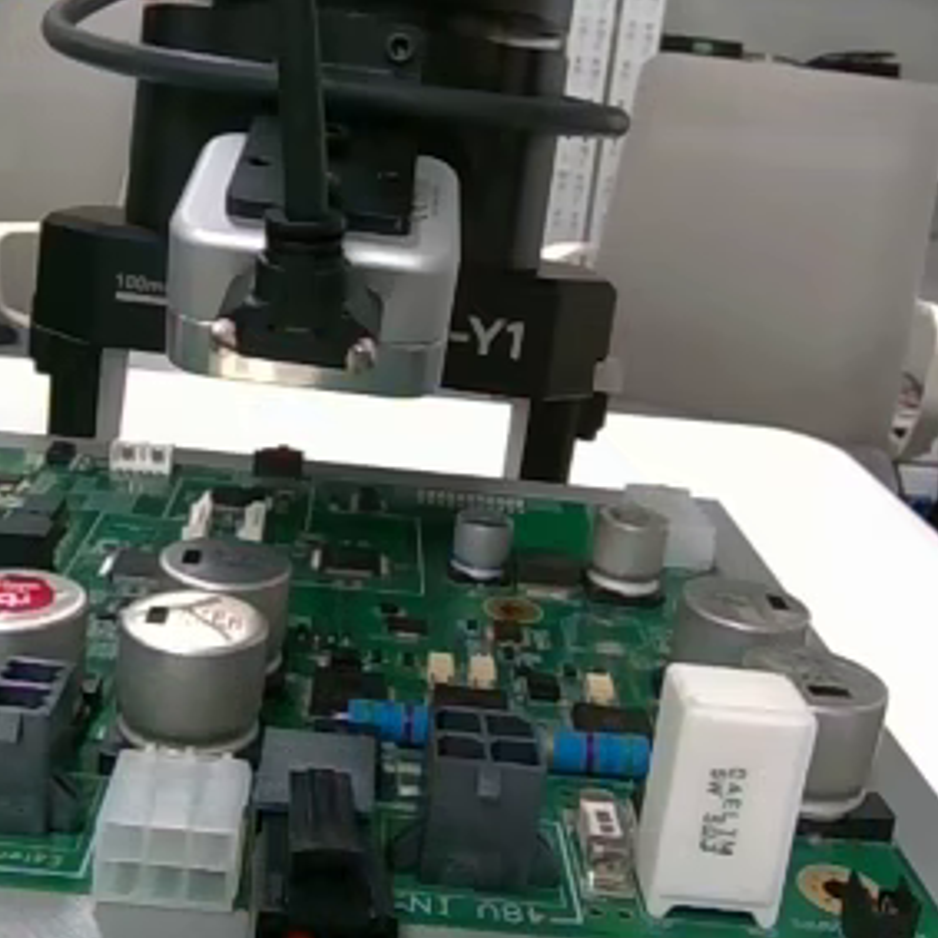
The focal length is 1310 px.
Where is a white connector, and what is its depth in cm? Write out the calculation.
Location: (174, 826)
Edges: (165, 906), (176, 750)
Size in pixels = √((176 − 165)² + (906 − 750)²) = 156 px
Actual size ≈ 1.7 cm
Depth = focal length × actual size ÷ size in pixels = 1310 × 1.7 ÷ 156 = 14.3 cm
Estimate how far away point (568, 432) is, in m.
0.272
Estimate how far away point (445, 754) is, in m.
0.141
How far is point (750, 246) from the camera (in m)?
1.799
